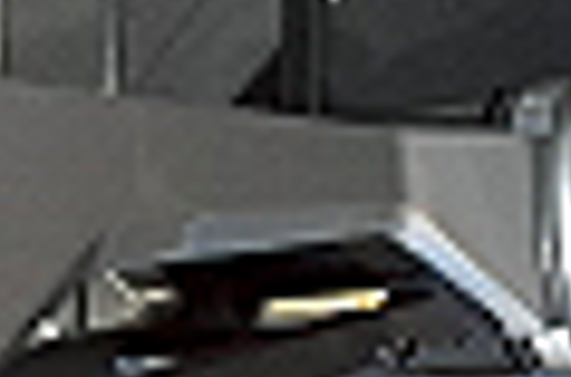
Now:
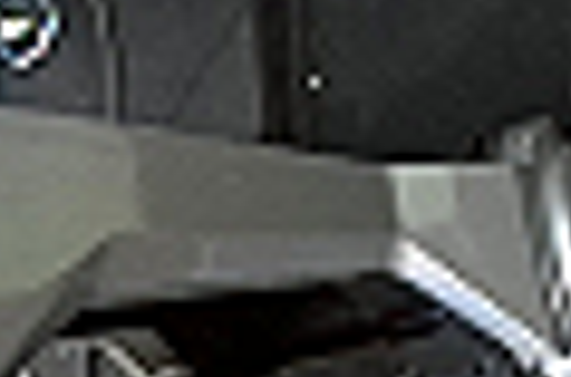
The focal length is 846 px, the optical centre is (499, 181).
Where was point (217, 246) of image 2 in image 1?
[224, 218]
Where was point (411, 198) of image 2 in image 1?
[419, 169]
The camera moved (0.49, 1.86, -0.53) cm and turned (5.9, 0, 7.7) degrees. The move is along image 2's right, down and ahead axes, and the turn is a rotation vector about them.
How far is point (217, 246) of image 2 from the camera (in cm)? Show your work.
In image 1: (224, 218)
Lens distortion: small
With the camera's turn undone = (224, 218) rotated by (-5.9, 0, -7.7) degrees = (234, 343)
Parallax in y = 343 - 246 = 97 px
Pixels from centre = 343 - 181 = 162 px
Depth = (focal length * move down - pixels from centre * move ahead) / parallax = (846 * 1.86 - 162 * (-0.53)) / 97 = (1573.56 - (-85.86)) / 97 = 1659.42 / 97 = 17.1 cm
